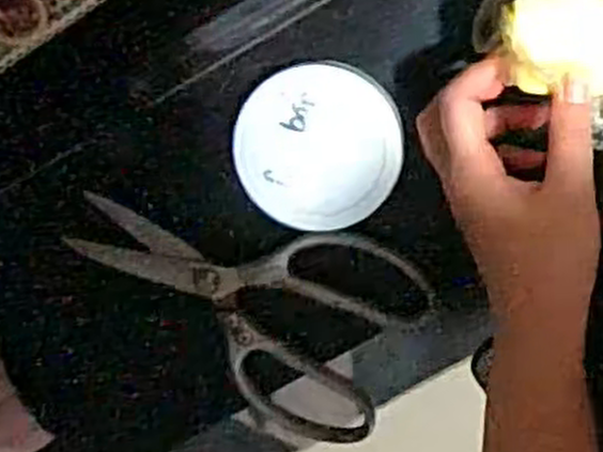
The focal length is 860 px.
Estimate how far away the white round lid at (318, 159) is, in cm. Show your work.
Edges: (231, 148), (405, 148)
Physical span ≈ 9.1 cm
Span in the image = 405 − 231 = 174 px
Distance = focal length × physical span ÷ span in the image = 860 × 9.1 ÷ 174 = 45.0 cm
